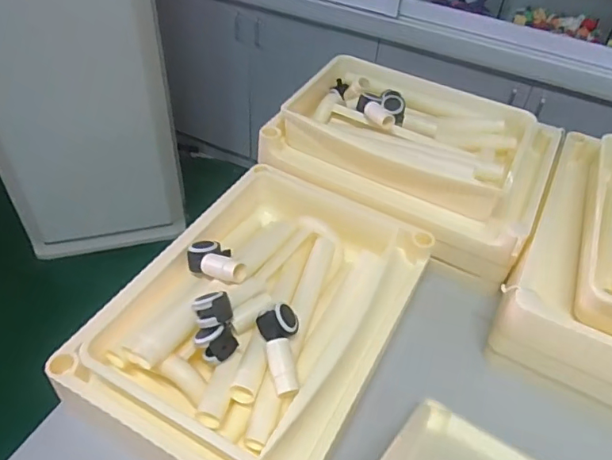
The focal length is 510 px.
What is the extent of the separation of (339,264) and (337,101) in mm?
324

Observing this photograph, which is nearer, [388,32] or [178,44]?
[388,32]

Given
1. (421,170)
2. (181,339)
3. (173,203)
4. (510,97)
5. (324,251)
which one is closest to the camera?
(181,339)

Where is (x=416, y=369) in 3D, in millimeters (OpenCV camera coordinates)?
(195, 246, 894)

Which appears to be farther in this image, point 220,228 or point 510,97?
point 510,97

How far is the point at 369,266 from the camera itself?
699 millimetres

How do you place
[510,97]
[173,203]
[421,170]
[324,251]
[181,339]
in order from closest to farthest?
[181,339], [324,251], [421,170], [510,97], [173,203]

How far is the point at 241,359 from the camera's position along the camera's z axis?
594mm

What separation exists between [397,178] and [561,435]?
47.0 centimetres

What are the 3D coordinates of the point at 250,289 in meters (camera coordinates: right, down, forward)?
(-0.069, 0.075, 0.631)

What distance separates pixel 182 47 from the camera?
66.59 inches

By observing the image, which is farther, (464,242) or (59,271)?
(59,271)

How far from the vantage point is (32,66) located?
132.5 centimetres

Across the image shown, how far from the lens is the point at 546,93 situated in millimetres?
1413

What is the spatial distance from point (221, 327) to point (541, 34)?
129.0 cm

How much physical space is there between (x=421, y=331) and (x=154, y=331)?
492 millimetres

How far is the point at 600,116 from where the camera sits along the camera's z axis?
139.8 cm

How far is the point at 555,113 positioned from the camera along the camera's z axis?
142.9 centimetres

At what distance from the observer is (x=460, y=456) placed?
0.62 metres

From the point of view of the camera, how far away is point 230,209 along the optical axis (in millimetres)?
769

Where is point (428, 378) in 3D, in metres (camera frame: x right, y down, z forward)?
(0.214, 0.260, 0.885)

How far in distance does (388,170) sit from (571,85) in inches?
33.83

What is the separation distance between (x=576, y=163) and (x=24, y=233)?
58.92 inches
